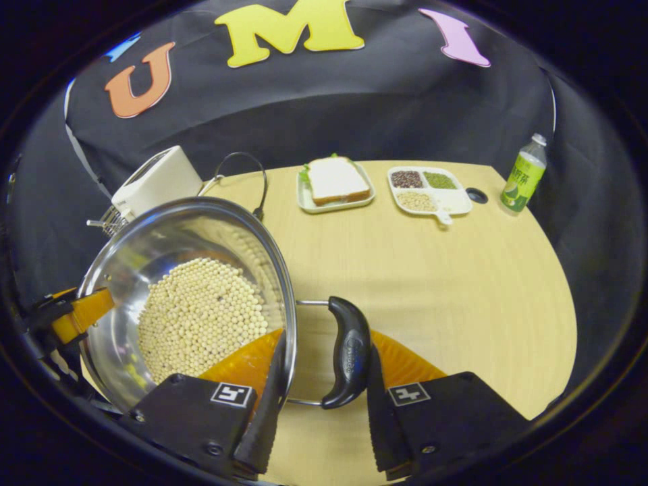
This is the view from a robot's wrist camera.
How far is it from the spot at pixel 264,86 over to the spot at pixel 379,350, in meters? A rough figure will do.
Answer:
0.64
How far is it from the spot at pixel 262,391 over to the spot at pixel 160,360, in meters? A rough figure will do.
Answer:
0.19
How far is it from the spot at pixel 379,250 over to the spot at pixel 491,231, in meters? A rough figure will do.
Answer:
0.24
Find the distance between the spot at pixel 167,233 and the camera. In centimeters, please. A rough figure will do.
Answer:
20
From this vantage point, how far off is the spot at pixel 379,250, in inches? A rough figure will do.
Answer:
13
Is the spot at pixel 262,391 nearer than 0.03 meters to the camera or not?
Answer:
nope
